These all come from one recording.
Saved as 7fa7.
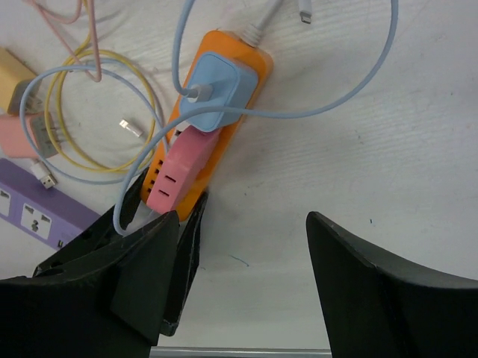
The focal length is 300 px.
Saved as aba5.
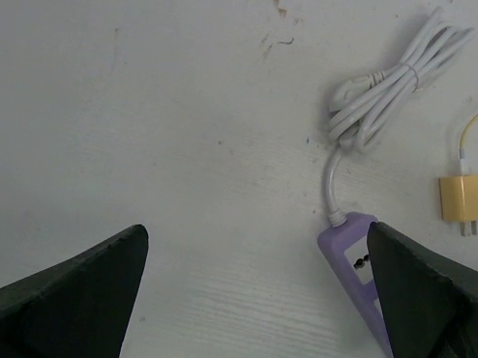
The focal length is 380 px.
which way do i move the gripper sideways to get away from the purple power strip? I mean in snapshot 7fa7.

Right.

